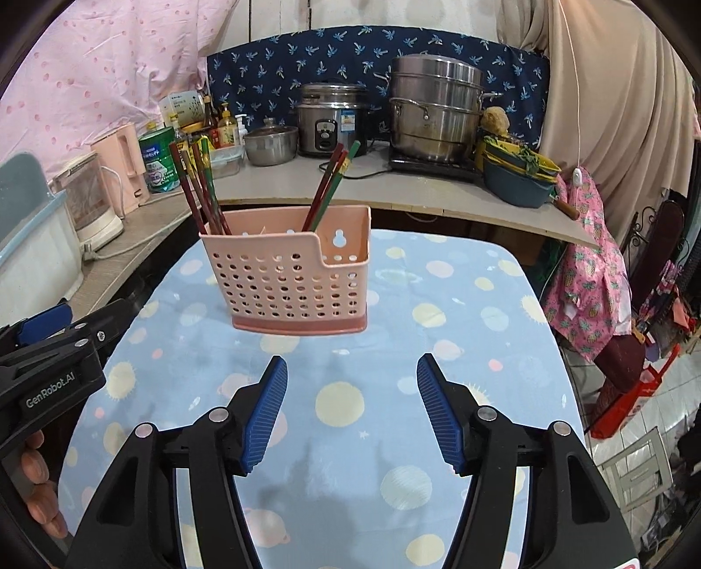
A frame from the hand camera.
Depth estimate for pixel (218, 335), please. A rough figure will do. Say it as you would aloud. thirty-four centimetres
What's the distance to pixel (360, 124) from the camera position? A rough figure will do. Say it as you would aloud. seventy-five centimetres
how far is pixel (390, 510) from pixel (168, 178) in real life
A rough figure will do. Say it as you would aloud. ninety-six centimetres
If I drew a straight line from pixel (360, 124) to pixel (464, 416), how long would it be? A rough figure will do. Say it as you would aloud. ninety centimetres
